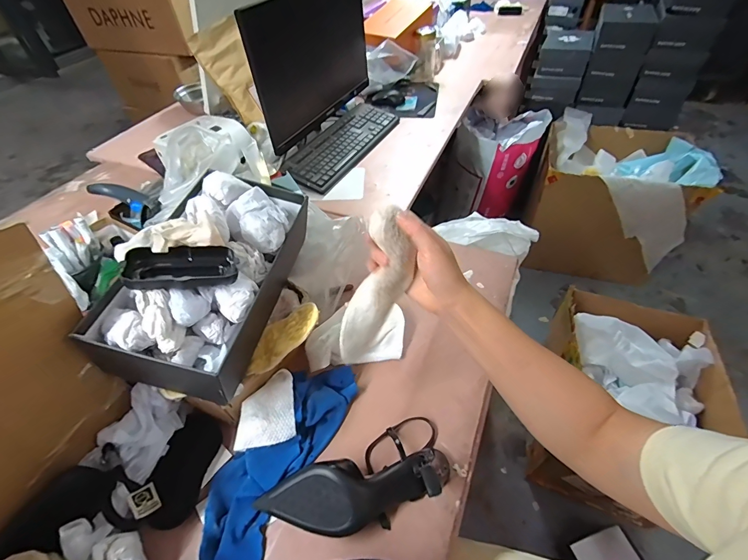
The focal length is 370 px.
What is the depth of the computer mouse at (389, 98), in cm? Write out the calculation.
Endpoints: (372, 96), (405, 100)
Actual size: about 11.3 cm
Size in the image = sqrt((405 - 372)^2 + (100 - 96)^2) = 33 px
Distance from the camera = focal length * actual size / size in the image = 370 * 11.3 / 33 = 126.7 cm
